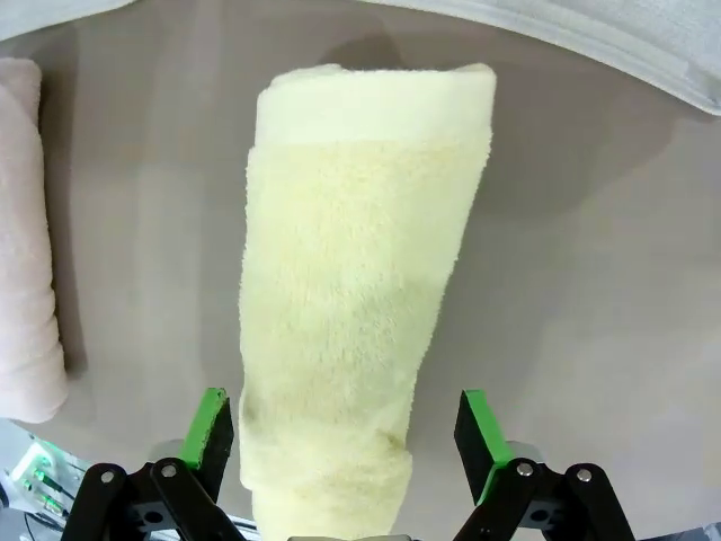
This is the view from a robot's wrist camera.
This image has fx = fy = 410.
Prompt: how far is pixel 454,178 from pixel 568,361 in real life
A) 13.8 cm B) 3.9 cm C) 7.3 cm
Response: A

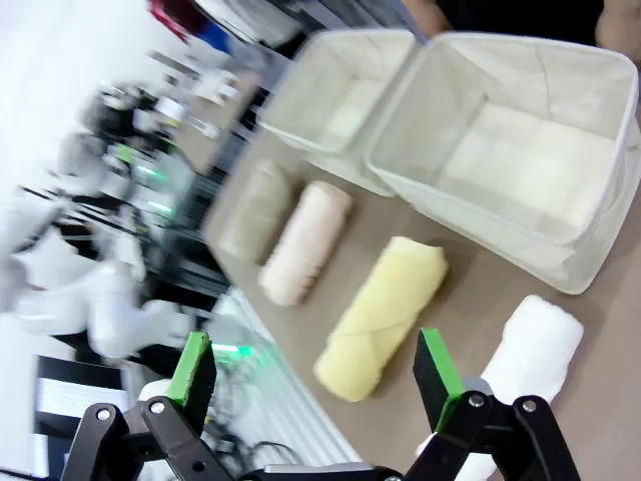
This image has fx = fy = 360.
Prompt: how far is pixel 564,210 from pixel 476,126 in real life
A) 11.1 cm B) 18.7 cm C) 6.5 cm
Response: B

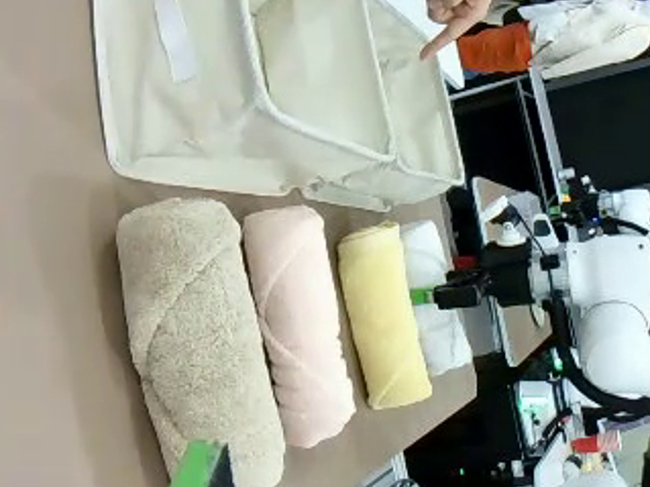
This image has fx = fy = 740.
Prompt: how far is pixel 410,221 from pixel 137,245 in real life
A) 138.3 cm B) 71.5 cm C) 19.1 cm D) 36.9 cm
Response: B

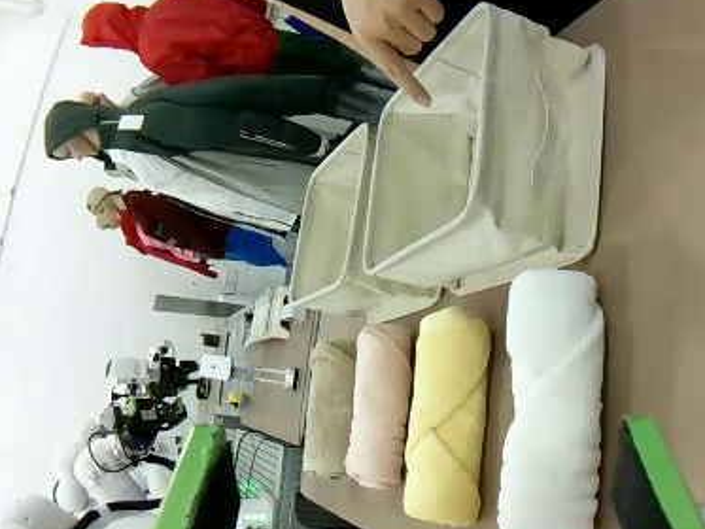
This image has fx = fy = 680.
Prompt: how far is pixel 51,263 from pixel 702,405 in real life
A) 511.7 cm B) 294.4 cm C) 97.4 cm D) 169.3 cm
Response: A

